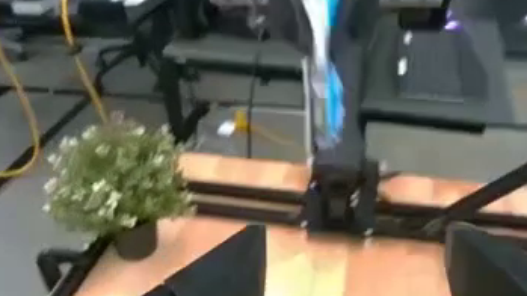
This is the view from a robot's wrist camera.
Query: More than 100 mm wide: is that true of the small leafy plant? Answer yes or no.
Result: Yes
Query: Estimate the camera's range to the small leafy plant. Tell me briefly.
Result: Its depth is about 646 mm.
